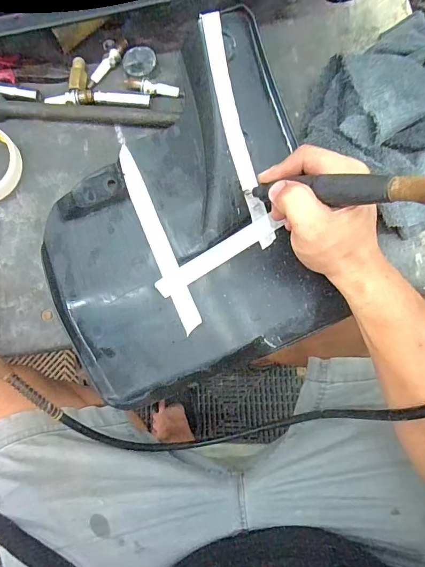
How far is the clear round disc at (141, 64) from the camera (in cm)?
43.4
